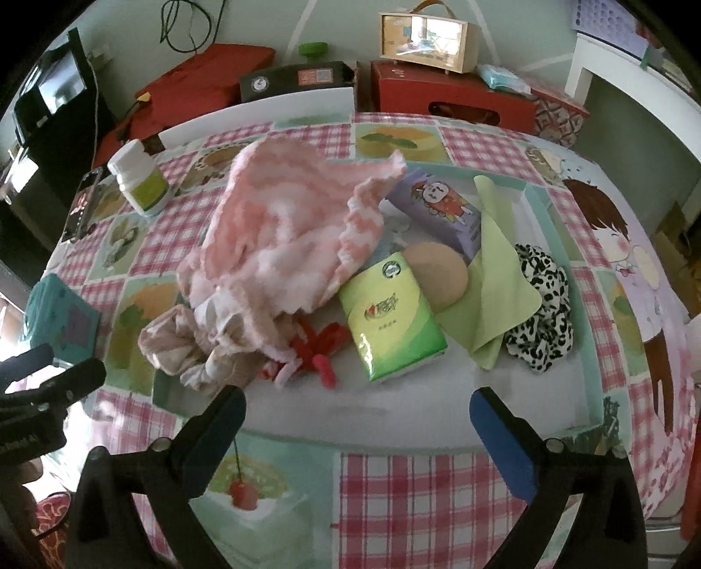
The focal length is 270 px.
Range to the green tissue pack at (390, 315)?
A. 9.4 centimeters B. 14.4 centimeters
B.
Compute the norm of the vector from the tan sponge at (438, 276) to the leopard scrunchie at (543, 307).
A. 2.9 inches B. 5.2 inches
A.
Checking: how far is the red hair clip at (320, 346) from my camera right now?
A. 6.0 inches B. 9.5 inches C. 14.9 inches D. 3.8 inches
A.
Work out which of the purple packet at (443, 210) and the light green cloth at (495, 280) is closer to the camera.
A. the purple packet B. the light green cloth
B.
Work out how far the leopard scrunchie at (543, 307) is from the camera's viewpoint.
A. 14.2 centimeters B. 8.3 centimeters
A.
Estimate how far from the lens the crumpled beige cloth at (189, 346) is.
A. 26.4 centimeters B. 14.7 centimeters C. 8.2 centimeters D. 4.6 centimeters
B.
